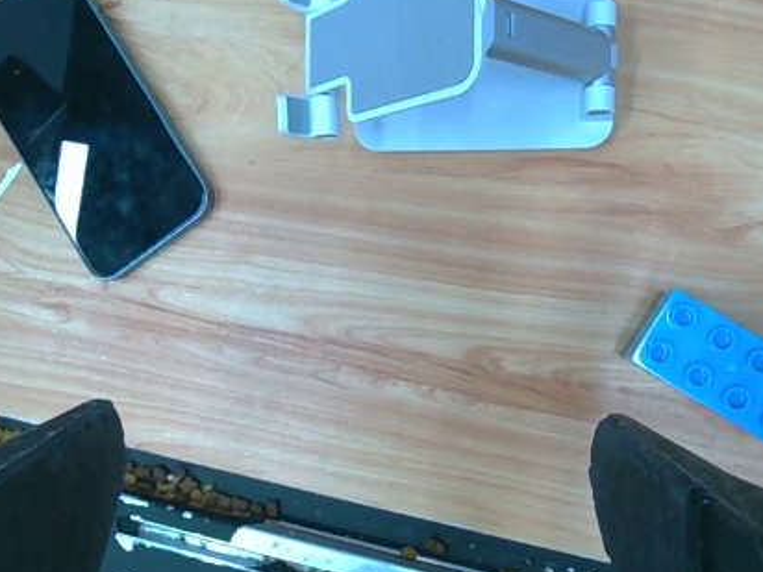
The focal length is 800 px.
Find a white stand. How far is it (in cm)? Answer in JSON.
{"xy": [441, 24], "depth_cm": 26.0}
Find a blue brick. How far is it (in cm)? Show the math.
Position in the image: (726, 369)
Opposite edges: (705, 406), (749, 331)
Apparent size = sqrt((749 - 705)^2 + (406 - 331)^2) = 87 px
True size ≈ 3.2 cm
Depth = focal length * true size / apparent size = 800 * 3.2 / 87 = 29.4 cm
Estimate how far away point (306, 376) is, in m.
0.363
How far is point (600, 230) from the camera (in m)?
0.338
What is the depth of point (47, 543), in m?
0.116
